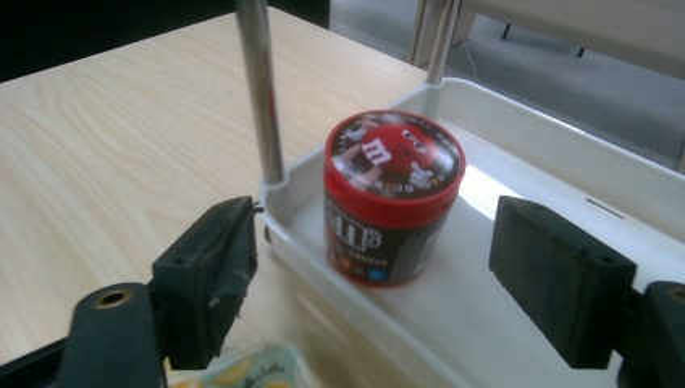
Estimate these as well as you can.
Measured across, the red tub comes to 5.8 cm.
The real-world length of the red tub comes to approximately 9.0 cm.
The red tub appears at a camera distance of 14.4 cm.
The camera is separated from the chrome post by 15.3 cm.
